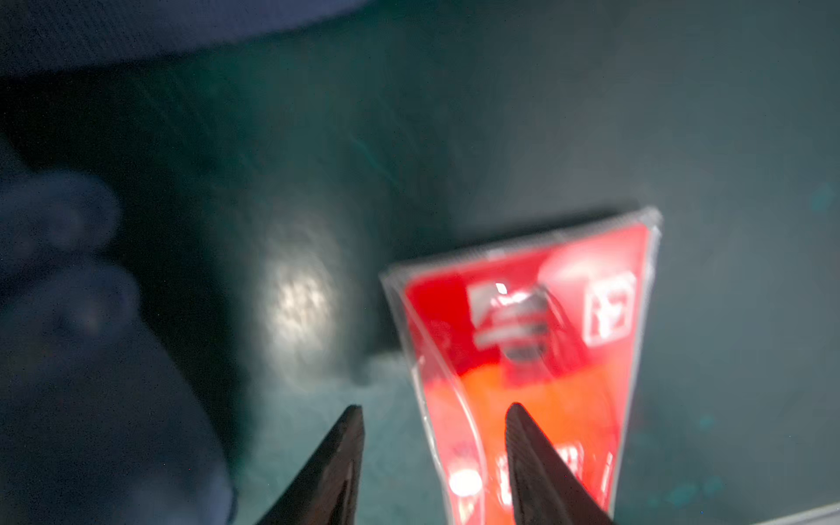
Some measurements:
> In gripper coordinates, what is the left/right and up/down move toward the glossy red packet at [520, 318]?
3.3 cm right, 2.4 cm up
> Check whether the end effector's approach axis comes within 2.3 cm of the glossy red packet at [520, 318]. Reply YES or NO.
NO
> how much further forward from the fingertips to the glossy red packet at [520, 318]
1.9 cm
